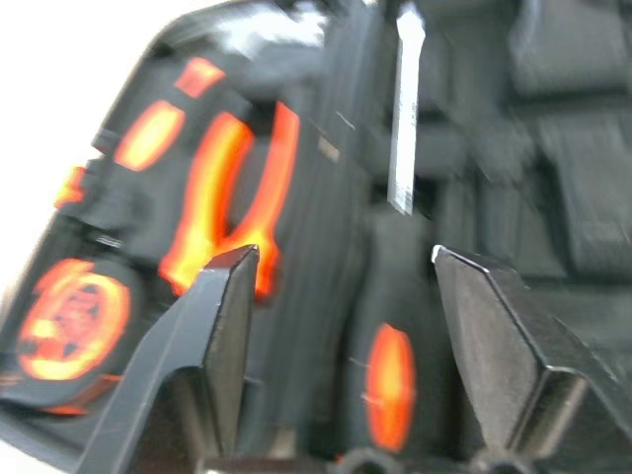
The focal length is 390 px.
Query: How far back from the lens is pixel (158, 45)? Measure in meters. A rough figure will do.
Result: ~0.21 meters.
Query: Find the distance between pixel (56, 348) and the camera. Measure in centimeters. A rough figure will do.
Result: ~15 centimeters.
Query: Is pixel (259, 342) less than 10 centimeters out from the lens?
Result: No.
